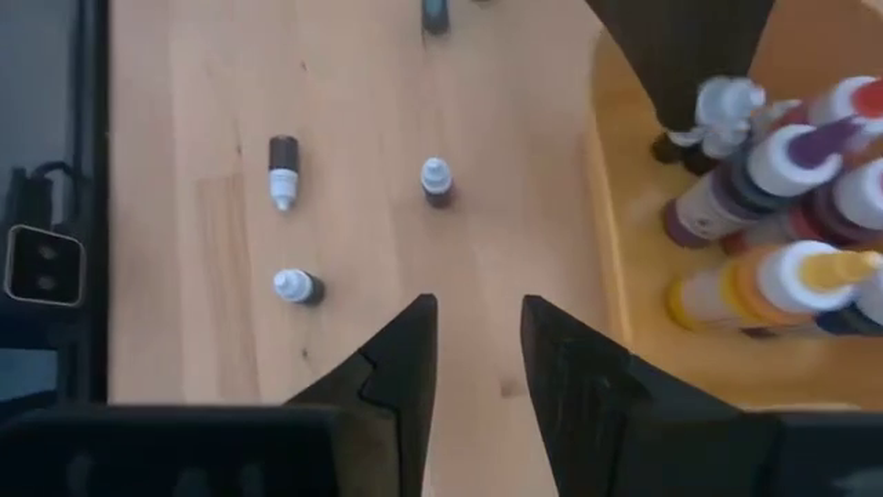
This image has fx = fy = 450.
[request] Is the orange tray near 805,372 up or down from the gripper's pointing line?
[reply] Move the gripper down.
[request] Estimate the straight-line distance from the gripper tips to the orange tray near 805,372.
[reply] 24.3 cm, roughly.
